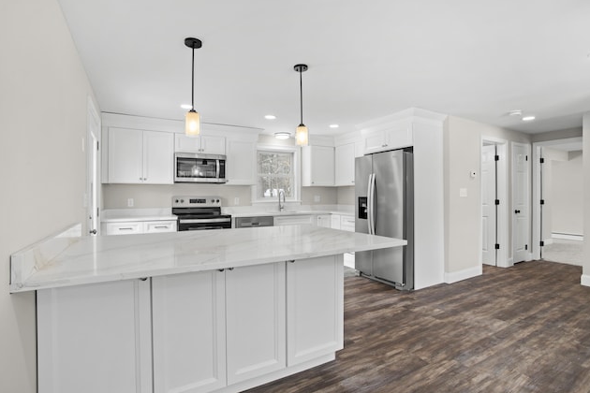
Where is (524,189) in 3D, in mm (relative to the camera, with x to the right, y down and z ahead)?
(4005, -122, 5425)

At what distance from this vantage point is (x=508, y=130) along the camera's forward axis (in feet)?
16.8

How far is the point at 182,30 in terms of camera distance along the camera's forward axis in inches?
80.1

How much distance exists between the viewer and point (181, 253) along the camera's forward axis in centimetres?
163

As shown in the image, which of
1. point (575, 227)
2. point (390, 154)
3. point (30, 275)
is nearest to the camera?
point (30, 275)

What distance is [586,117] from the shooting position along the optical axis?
13.3ft

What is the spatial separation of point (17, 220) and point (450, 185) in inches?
173

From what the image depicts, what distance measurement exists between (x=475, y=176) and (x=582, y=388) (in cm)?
306

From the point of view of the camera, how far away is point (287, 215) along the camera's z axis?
502 centimetres

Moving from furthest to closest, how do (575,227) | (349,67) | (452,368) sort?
(575,227) → (349,67) → (452,368)

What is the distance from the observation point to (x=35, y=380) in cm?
137

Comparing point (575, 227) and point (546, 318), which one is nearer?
point (546, 318)

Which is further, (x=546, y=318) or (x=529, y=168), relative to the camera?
(x=529, y=168)

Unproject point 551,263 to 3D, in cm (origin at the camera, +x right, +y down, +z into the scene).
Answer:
(444, 116, 540)

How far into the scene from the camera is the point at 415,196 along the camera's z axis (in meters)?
3.94

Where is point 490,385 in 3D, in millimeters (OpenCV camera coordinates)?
(1249, 1213, 1994)

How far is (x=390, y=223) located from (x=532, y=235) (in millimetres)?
3415

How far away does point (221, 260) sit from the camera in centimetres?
145

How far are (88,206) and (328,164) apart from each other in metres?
3.88

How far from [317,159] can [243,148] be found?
1422mm

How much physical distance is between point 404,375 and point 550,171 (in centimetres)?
714

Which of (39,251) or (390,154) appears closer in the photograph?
(39,251)

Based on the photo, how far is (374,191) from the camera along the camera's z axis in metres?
4.26
